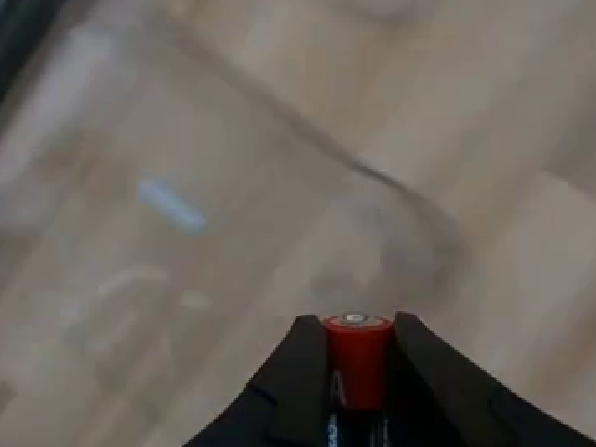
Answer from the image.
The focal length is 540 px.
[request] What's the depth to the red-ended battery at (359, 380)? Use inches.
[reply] 3.7 inches
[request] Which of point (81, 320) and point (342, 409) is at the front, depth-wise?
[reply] point (342, 409)
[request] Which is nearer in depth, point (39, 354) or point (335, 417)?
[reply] point (335, 417)
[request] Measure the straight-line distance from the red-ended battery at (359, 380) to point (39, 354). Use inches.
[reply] 9.6 inches
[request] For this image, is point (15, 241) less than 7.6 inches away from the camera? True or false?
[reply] false
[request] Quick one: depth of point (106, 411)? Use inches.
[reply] 10.8 inches
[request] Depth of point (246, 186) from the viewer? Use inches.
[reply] 10.4 inches
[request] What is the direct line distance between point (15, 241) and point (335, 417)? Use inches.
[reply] 9.9 inches
